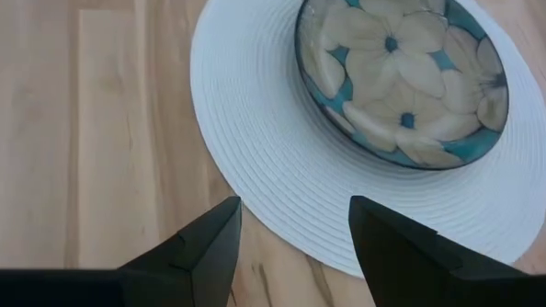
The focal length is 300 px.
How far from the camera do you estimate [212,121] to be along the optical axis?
23.6cm

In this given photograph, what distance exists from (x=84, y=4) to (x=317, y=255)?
28.0cm

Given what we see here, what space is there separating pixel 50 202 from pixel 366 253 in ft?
0.67

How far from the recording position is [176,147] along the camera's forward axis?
224 mm

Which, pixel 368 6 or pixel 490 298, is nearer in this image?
pixel 490 298

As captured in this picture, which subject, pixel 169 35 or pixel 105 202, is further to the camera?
pixel 169 35

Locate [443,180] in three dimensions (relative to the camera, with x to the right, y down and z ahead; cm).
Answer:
(15.1, 2.4, 26.6)

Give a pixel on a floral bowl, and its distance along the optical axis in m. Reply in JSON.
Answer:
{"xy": [403, 73], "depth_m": 0.290}

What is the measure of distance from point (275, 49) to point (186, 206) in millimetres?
161

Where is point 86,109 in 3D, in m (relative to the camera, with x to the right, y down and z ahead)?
(-0.139, -0.033, 0.218)

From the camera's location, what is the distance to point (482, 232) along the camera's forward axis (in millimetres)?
259

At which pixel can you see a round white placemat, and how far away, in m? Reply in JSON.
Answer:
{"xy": [265, 136], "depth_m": 0.242}

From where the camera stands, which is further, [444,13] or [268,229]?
[444,13]

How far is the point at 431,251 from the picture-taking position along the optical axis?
0.07m

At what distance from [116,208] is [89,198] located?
1.9 cm

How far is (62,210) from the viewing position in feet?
0.63

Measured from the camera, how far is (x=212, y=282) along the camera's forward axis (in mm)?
69

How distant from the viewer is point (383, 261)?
0.266 ft

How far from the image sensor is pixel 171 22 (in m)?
0.26
